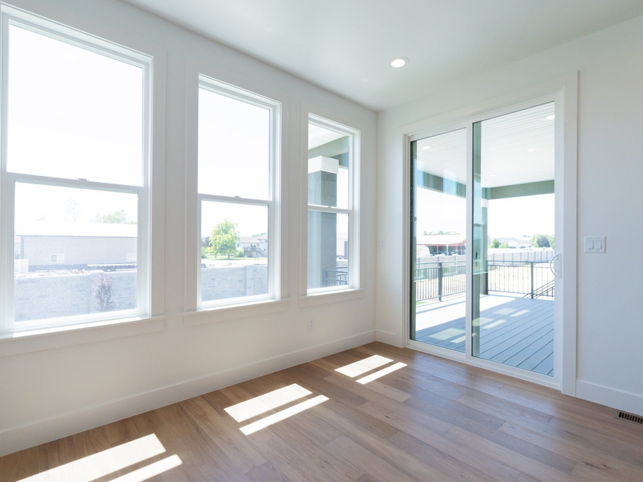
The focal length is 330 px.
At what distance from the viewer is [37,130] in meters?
2.16

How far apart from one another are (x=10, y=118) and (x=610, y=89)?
419 cm

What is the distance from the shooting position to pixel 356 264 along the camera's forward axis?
13.3 feet

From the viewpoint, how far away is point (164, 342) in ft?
8.35

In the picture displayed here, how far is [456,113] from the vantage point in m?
3.48

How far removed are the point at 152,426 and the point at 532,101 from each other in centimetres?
402

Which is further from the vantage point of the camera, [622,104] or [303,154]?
[303,154]

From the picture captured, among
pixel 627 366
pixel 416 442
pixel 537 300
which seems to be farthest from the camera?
pixel 537 300

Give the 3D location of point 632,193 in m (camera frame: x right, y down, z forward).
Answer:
(2.32, -0.35, 2.44)

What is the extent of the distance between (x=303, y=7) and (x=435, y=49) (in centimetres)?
120

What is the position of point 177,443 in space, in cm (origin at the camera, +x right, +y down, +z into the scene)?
(-88, 125, 206)

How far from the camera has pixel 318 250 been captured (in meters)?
3.73

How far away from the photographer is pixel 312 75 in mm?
3353

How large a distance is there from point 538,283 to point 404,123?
2268 mm

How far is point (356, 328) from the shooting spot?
4.04m

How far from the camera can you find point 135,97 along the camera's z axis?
2.53m

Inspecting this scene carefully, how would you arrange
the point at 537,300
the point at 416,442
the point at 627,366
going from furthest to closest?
the point at 537,300, the point at 627,366, the point at 416,442

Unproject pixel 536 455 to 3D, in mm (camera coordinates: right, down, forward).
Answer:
(1249, 1248, 1914)

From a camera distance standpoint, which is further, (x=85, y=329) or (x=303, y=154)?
(x=303, y=154)

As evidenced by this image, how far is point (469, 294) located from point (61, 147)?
367 cm

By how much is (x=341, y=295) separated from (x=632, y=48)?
3242 mm

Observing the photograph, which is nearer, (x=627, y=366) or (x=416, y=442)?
(x=416, y=442)

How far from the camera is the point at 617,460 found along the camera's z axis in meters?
1.87
